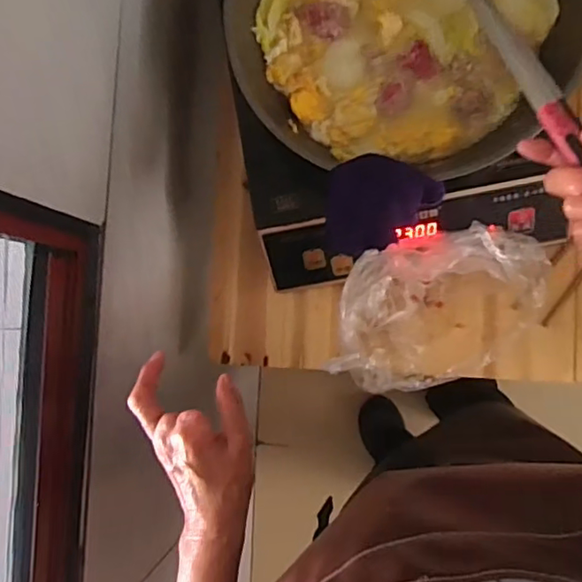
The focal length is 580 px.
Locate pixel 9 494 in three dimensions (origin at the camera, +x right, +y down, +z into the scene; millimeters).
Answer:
(-210, 152, 435)

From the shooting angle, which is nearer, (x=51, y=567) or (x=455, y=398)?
(x=51, y=567)

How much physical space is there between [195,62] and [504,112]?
0.389 meters

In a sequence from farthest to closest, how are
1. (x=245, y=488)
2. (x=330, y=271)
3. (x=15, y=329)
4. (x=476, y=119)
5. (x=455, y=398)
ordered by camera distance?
(x=455, y=398), (x=330, y=271), (x=476, y=119), (x=15, y=329), (x=245, y=488)

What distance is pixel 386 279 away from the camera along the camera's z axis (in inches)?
24.19

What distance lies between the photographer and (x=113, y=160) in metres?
0.539

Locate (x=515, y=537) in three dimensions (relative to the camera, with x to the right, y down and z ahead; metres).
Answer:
(0.093, 0.102, 0.242)

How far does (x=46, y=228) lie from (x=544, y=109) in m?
0.387

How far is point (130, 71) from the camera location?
0.559 metres

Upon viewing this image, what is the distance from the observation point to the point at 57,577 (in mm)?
474

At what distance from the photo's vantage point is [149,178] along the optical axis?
0.615 m

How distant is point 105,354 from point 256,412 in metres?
0.746

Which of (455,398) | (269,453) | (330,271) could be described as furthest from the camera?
(269,453)

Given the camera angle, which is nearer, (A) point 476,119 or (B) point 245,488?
(B) point 245,488

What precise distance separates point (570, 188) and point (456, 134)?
0.185 meters

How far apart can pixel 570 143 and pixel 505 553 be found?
30.1cm

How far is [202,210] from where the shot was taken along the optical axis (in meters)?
0.772

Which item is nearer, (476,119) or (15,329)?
(15,329)

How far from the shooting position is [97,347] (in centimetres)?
52.5

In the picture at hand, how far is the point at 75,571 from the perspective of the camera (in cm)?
49.7

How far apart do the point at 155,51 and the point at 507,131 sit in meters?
0.372

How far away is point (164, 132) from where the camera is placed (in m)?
0.659

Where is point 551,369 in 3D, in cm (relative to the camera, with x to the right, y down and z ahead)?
(29.8, 9.0, 66.6)
